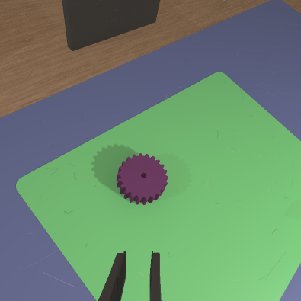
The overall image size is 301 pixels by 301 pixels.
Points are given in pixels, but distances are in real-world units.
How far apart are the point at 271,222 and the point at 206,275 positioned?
0.328 feet

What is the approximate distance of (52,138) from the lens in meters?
0.254

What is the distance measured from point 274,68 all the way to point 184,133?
255 mm

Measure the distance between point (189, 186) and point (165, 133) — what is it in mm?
74

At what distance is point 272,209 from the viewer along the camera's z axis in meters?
0.259

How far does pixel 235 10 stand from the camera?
2249 mm

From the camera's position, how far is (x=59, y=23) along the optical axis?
5.274 feet

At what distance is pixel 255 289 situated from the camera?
20.9 centimetres

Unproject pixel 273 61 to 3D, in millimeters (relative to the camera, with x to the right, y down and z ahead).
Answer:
(231, -166, 425)

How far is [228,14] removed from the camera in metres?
2.187

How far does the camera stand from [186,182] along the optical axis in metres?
0.256

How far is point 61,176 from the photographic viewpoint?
0.234m

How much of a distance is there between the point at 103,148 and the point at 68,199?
6.7 cm

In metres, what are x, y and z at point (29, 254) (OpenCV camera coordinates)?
(-0.099, 0.087, 0.194)
